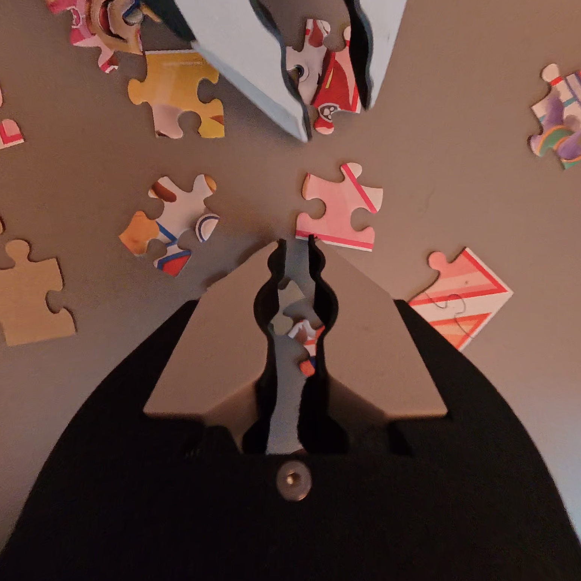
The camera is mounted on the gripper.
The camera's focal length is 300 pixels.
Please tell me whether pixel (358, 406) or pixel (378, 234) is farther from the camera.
Pixel (378, 234).

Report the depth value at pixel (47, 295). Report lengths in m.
Approx. 0.16 meters.

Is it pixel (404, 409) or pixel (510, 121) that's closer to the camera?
Pixel (404, 409).

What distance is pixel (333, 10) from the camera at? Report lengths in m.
Approx. 0.14 meters.

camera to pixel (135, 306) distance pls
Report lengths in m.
Approx. 0.16 meters.

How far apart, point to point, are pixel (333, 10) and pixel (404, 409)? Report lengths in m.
Approx. 0.18 meters.

